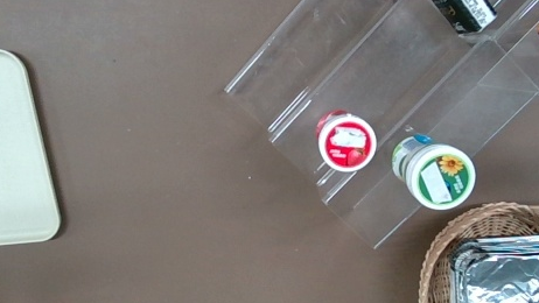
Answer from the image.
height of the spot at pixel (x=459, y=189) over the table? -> about 23.3 centimeters
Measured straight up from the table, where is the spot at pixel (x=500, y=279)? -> about 6.4 centimeters
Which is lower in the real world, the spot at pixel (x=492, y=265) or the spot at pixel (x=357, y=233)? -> the spot at pixel (x=357, y=233)
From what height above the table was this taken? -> about 59.9 centimeters
